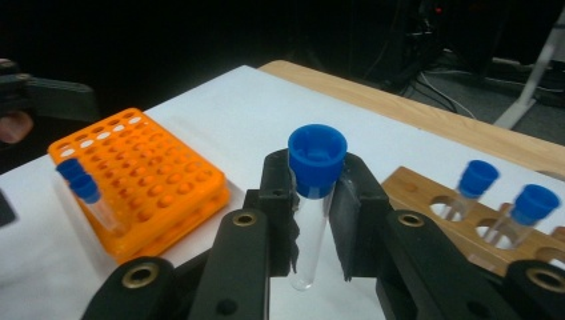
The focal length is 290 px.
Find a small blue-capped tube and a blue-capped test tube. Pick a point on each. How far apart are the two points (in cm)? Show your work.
Small blue-capped tube: at (536, 202), depth ≈ 14.7 cm
Blue-capped test tube: at (327, 152), depth ≈ 7.7 cm
Offset across the image ≈ 12.0 cm
Depth offset = 14.7 - 7.7 = 7.0 cm
Straight-line distance = sqrt(offset across the image^2 + depth offset^2) = sqrt(12.0^2 + 7.0^2) = 13.9 cm
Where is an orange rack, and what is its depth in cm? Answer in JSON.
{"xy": [163, 188], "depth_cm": 29.7}
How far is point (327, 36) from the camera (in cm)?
154.6
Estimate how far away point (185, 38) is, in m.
1.157
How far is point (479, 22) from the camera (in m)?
1.470
